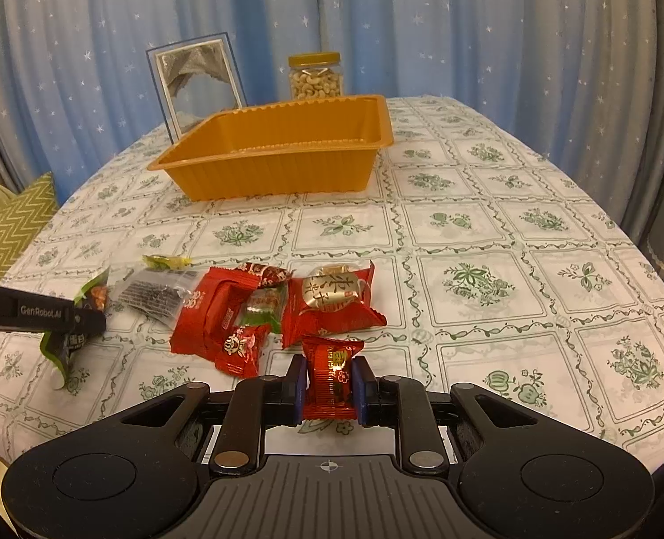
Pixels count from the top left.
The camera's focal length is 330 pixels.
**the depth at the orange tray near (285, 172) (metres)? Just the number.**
0.331

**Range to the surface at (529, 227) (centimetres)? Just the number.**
27.1

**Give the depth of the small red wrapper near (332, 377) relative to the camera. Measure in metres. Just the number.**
0.127

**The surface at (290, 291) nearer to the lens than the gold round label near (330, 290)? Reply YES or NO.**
NO

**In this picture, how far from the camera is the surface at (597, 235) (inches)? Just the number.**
9.9

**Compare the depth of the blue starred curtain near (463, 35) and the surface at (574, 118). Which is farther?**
surface at (574, 118)

